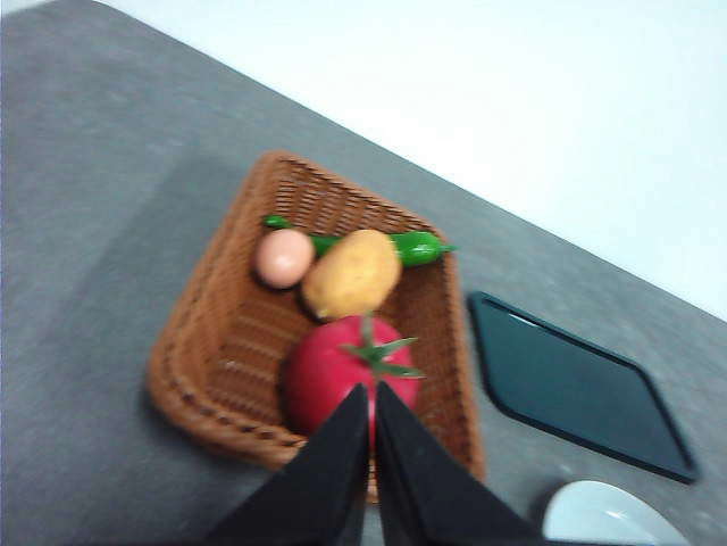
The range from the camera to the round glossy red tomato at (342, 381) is 28.5 centimeters.
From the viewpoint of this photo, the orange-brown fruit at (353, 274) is 37.0 centimeters away.
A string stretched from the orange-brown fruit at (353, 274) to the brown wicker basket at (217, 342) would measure 10.4 centimeters.
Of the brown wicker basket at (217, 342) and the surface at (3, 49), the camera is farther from the surface at (3, 49).
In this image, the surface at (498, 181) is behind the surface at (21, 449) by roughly 55.3 centimeters.
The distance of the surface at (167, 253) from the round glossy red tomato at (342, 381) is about 18.8 centimeters.
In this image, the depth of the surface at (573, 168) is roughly 78.9 centimeters.
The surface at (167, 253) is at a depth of 38.9 centimeters.
